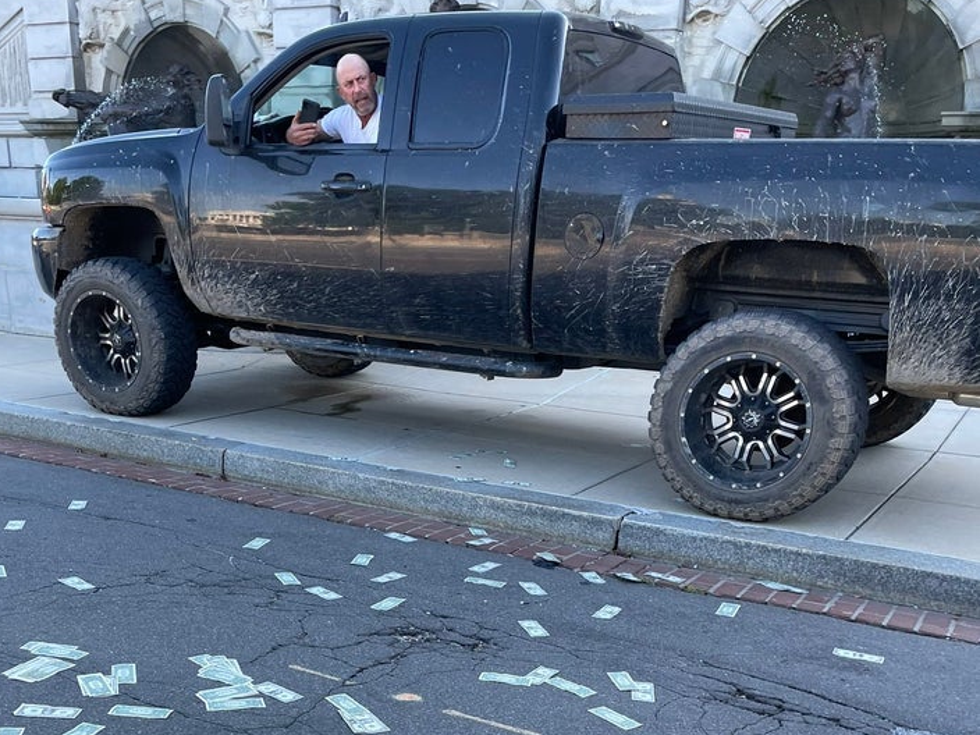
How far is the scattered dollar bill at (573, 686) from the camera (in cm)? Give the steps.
Endpoints: (549, 679), (592, 695)
Actual size ~ 14.5 cm
Size in the image = sqrt((592 - 549)**2 + (695 - 679)**2) = 46 px
Focal length ~ 1010 px
Distance = focal length * actual size / size in the image = 1010 * 14.5 / 46 = 318.4 cm
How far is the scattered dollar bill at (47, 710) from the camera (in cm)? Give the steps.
Endpoints: (15, 709), (79, 714)
Actual size ~ 18.6 cm
Size in the image = sqrt((79 - 15)**2 + (714 - 709)**2) = 64 px
Distance = focal length * actual size / size in the image = 1010 * 18.6 / 64 = 293.5 cm
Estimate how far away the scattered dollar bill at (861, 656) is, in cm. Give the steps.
Endpoints: (833, 651), (883, 661)
Actual size ~ 17.5 cm
Size in the image = sqrt((883 - 833)**2 + (661 - 651)**2) = 51 px
Distance = focal length * actual size / size in the image = 1010 * 17.5 / 51 = 346.6 cm
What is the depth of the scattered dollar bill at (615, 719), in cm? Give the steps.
Endpoints: (592, 708), (636, 729)
Actual size ~ 14.2 cm
Size in the image = sqrt((636 - 592)**2 + (729 - 708)**2) = 49 px
Distance = focal length * actual size / size in the image = 1010 * 14.2 / 49 = 292.7 cm
